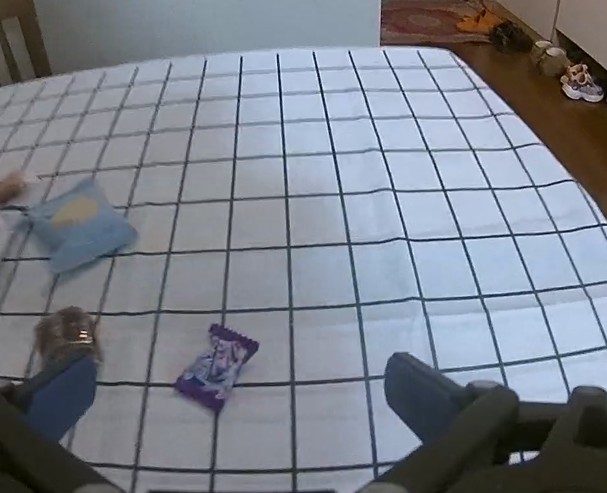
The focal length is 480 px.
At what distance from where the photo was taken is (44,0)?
94.3 centimetres

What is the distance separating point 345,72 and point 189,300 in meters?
0.294

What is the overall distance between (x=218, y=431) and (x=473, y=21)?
2625 mm

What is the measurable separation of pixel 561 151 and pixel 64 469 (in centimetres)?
191.9

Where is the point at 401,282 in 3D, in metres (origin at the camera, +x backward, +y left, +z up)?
(-0.285, -0.059, -0.021)

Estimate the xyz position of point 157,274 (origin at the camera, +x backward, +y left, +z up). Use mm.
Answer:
(-292, 90, -18)

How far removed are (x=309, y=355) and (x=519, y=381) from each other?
11.7cm

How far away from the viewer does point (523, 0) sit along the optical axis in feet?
7.230

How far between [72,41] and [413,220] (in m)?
1.091

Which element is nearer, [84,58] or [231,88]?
[231,88]

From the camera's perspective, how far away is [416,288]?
11.10 inches

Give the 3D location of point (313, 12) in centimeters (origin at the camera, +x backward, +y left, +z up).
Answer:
(-110.3, -3.8, 57.7)

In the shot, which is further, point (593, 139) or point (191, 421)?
point (593, 139)

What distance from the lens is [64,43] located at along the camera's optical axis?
40.94 inches

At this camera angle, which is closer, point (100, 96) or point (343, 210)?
point (343, 210)

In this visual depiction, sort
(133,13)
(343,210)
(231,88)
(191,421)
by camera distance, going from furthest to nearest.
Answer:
(133,13)
(231,88)
(343,210)
(191,421)

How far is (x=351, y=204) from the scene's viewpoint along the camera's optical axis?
1.085 ft

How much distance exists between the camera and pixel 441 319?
0.877ft

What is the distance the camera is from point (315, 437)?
222 mm

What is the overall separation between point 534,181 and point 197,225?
0.257 metres

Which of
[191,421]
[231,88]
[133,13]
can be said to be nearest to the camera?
[191,421]

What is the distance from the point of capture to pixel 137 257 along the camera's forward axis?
301 mm

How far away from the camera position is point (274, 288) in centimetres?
28.4
